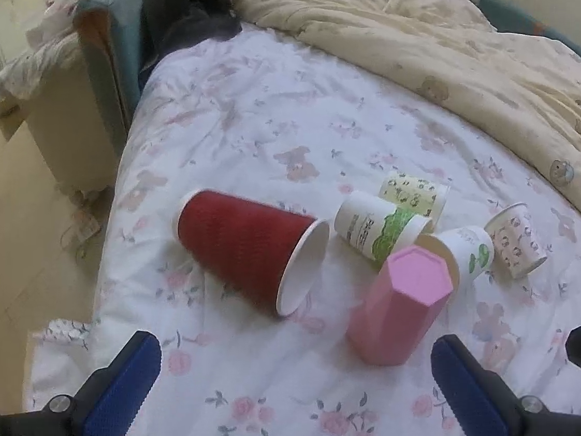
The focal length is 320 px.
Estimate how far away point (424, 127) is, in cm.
49.2
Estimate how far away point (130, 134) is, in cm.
44.0
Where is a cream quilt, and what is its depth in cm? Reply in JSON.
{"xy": [527, 90], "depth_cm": 54.6}
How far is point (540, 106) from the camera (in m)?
0.496
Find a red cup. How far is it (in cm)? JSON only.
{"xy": [268, 251], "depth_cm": 23.3}
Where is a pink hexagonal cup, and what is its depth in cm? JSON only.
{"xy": [409, 294], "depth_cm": 19.7}
